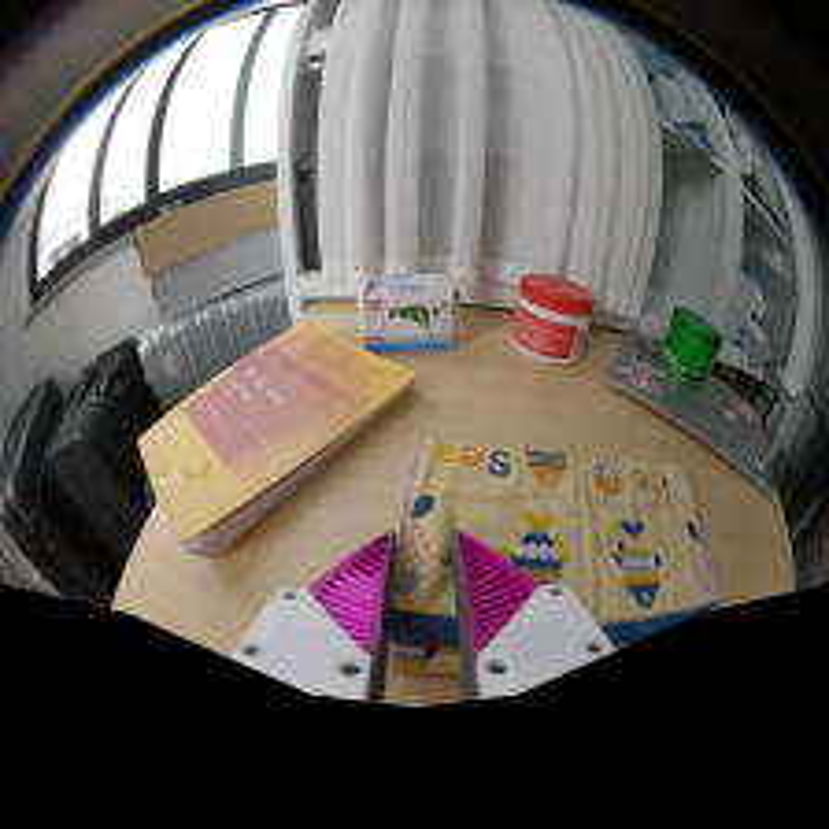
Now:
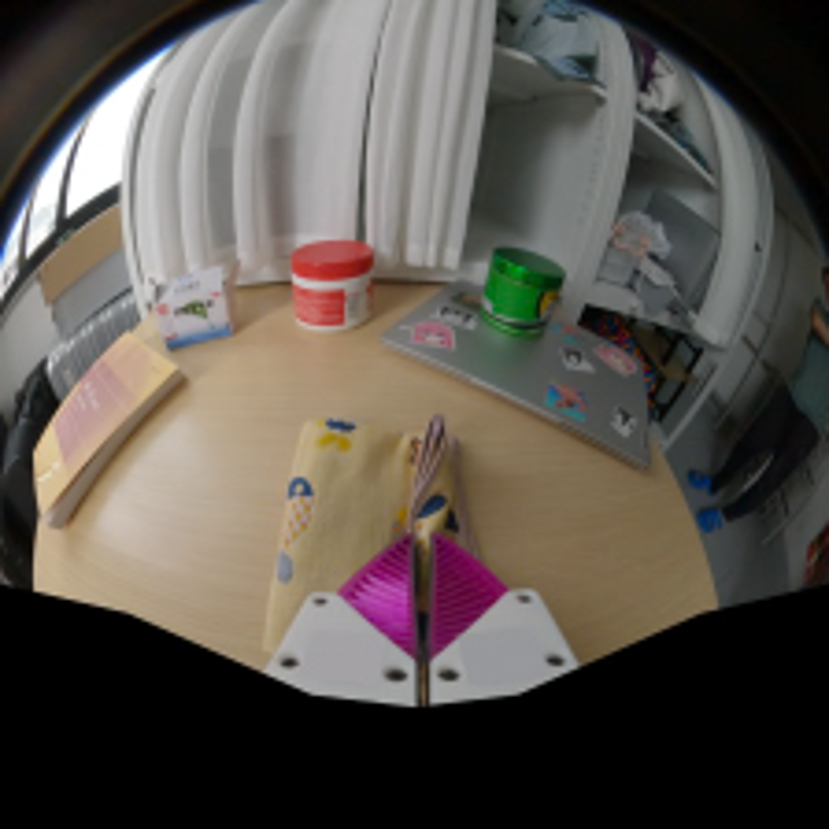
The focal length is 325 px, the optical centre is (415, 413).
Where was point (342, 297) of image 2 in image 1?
[574, 333]
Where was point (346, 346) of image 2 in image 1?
[572, 379]
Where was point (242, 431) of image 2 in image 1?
[515, 452]
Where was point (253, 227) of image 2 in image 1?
[470, 243]
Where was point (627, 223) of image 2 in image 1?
[740, 286]
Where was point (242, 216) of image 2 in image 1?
[461, 229]
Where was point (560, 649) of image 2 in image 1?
on the gripper
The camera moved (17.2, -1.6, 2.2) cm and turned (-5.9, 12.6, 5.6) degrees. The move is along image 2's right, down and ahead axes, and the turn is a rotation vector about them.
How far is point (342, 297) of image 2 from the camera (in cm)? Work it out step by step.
Same point in image 1: (574, 333)
Lens distortion: too large to triangulate
Estimated depth ≈ 32.9 cm
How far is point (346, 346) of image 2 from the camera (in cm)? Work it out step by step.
Same point in image 1: (572, 379)
Lens distortion: too large to triangulate
Estimated depth ≈ 34.2 cm
